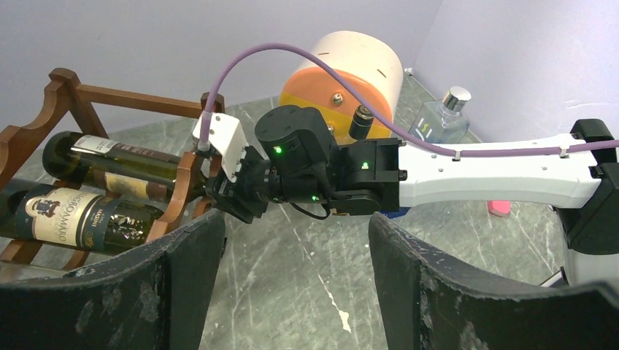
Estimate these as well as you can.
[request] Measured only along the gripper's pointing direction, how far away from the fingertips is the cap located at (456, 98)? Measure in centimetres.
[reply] 28.9 cm
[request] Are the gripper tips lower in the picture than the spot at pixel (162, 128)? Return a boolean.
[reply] True
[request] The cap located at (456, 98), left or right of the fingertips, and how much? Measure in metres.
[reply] Right 0.213 m
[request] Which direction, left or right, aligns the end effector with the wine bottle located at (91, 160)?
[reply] Left
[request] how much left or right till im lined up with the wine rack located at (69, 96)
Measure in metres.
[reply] Left 0.326 m
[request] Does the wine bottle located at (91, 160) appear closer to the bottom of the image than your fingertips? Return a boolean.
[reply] False
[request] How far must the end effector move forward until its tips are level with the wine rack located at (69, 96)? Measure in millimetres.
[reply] 273 mm
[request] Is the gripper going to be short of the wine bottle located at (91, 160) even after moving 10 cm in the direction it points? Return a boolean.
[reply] True
